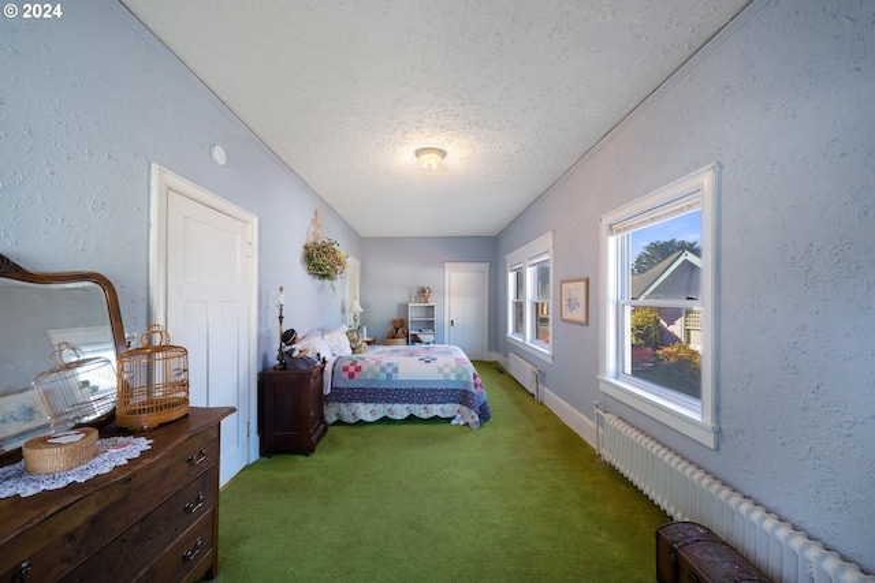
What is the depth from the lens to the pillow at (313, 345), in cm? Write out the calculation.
Edge pixels: (313, 331), (326, 359)
Physical size parallel to the image plane ≈ 31.6 cm
Size in pixels = √((326 − 313)² + (359 − 331)²) = 31 px
Focal length ≈ 330 px
Depth = focal length × physical size ÷ size in pixels = 330 × 31.6 ÷ 31 = 336.4 cm
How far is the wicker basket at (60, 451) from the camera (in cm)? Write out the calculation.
Edge pixels: (23, 459), (97, 445)
Physical size parallel to the image plane ≈ 22.1 cm
Size in pixels = √((97 − 23)² + (459 − 445)²) = 75 px
Depth = focal length × physical size ÷ size in pixels = 330 × 22.1 ÷ 75 = 97.2 cm
